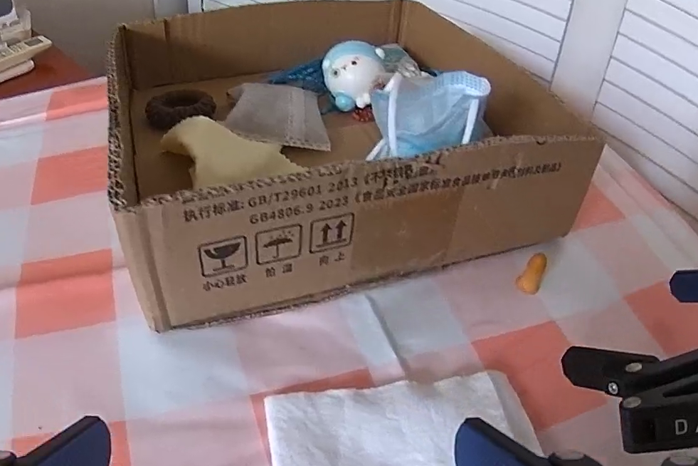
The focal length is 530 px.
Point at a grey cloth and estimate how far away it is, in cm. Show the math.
Location: (279, 117)
Edge pixels: (231, 109), (323, 120)
Size in the image = √((323 - 231)² + (120 - 109)²) = 93 px
Actual size ≈ 6.0 cm
Depth = focal length × actual size / size in the image = 530 × 6.0 / 93 = 34.2 cm
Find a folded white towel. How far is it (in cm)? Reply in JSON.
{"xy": [382, 459], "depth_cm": 20.1}
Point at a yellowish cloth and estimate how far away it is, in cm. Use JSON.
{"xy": [218, 153], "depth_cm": 26.6}
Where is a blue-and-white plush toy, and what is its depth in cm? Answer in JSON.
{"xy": [350, 75], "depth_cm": 34.2}
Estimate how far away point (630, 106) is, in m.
0.39
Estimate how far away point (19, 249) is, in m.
0.29
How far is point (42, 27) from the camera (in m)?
0.81
